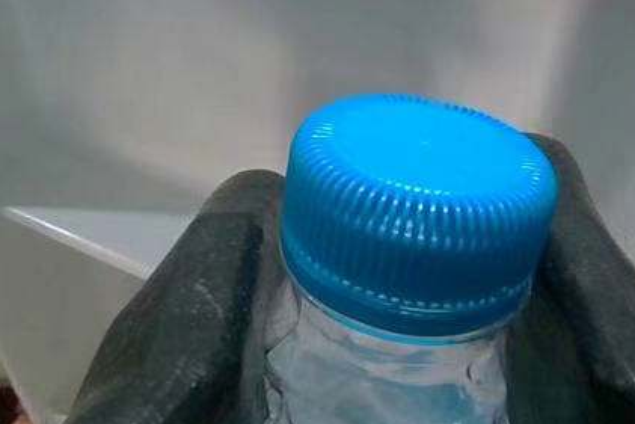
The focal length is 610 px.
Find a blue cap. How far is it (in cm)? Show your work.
Pixel: (417, 212)
Edge pixels: (287, 186), (541, 246)
Apparent size = √((541 - 287)² + (246 - 186)²) = 261 px
Actual size ≈ 2.8 cm
Distance from the camera = focal length · actual size / apparent size = 610 · 2.8 / 261 = 6.5 cm
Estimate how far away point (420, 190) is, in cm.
6.1
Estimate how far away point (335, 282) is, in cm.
6.4
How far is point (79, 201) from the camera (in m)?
0.32
